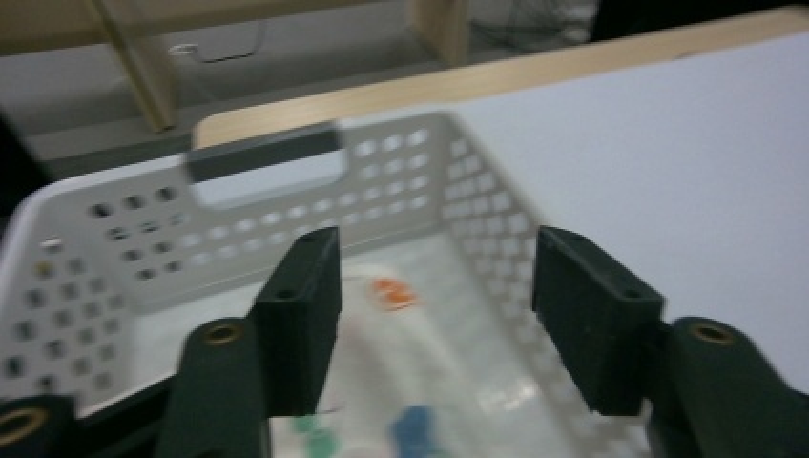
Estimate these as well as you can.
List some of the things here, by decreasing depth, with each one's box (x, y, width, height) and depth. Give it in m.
- orange object: [372, 277, 46, 34]; 0.242 m
- white plastic basket: [0, 109, 647, 349]; 0.215 m
- blue object: [391, 406, 46, 52]; 0.189 m

